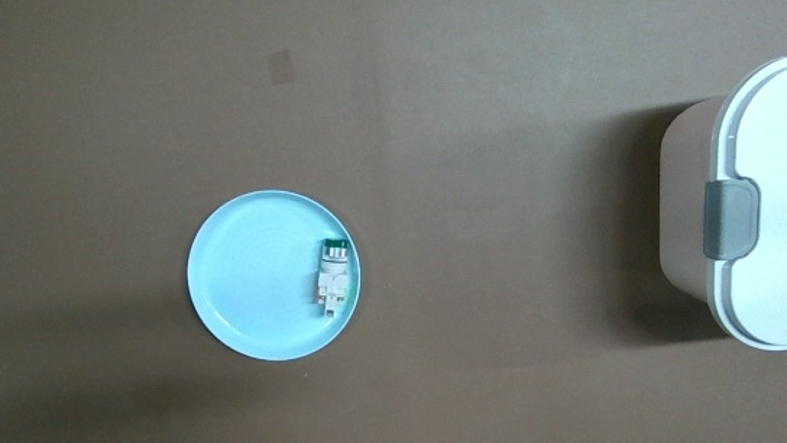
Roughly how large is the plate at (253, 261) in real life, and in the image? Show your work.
Real span ≈ 18.6 cm
Opposite edges: (187, 275), (359, 275)
Span in the image = 359 - 187 = 172 px
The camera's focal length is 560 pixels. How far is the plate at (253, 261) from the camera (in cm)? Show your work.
Distance from the camera = focal length · real span / span in the image = 560 · 18.6 / 172 = 60.6 cm
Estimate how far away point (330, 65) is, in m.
0.566
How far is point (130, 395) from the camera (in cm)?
64.8
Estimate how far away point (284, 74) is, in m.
0.568
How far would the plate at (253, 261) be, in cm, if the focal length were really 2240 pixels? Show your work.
Distance from the camera = focal length · real span / span in the image = 2240 · 18.6 / 172 = 242.2 cm
